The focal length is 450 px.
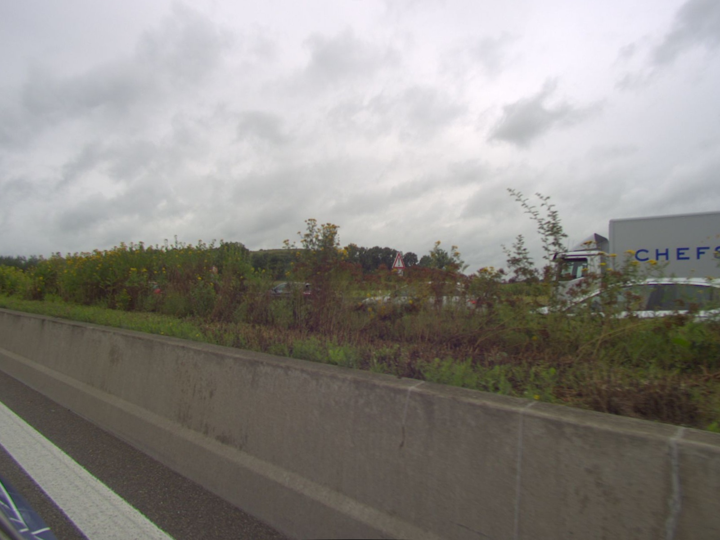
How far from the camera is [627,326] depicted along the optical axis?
11.5 ft

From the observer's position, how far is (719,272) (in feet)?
9.71

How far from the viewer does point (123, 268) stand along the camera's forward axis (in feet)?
29.3

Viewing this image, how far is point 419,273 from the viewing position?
4419 mm

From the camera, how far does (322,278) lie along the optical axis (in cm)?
519

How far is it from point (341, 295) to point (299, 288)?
0.75 meters

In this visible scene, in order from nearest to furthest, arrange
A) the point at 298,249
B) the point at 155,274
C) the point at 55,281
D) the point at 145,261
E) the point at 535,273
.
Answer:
the point at 535,273 < the point at 298,249 < the point at 155,274 < the point at 145,261 < the point at 55,281

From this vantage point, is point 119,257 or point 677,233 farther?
point 677,233

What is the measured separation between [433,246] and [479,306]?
0.67 meters

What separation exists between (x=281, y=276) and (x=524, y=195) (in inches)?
128

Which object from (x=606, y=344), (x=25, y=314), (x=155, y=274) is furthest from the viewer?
(x=155, y=274)

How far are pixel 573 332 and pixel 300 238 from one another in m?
2.96

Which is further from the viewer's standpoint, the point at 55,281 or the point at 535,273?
the point at 55,281

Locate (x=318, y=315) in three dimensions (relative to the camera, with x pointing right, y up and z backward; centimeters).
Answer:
(-49, -51, -525)

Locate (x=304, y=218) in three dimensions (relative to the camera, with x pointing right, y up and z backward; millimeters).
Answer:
(-612, 560, -4986)

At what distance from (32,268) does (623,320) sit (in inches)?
692

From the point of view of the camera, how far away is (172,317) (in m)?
6.95

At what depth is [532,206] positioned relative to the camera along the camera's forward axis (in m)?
3.52

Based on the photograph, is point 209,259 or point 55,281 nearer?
point 209,259

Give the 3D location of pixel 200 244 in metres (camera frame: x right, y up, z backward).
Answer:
(-2.72, 0.42, -7.63)

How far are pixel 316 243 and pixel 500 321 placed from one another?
2270mm

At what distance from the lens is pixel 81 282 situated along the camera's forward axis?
10079mm

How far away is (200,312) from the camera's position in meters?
7.04
